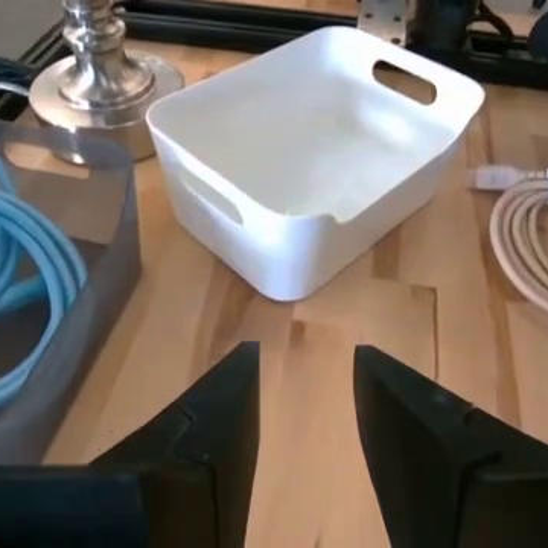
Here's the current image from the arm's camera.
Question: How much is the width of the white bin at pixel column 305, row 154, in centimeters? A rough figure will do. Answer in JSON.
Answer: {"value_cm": 20}

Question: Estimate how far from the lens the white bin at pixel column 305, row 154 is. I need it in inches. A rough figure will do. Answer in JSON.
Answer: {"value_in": 15}

